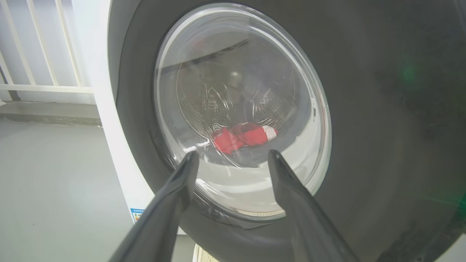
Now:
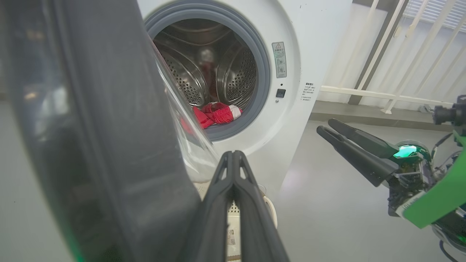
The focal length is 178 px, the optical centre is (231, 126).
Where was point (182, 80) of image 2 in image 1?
[212, 102]
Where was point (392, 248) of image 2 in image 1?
out of view
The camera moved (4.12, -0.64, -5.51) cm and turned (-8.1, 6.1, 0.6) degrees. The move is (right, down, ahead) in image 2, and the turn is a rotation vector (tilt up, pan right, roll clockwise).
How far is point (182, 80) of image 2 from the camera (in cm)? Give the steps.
In image 1: (212, 102)
Lens distortion: small
Without the rotation = (212, 102) rotated by (8.1, -6.1, -0.6) degrees = (191, 75)
Shift in x = 191 − 182 = 9 px, too small to triangulate
Depth by eye ≈ 74.3 cm
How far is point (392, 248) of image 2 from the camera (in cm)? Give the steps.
In image 1: out of view, so can't triangulate
Depth by eye ≈ 57.7 cm
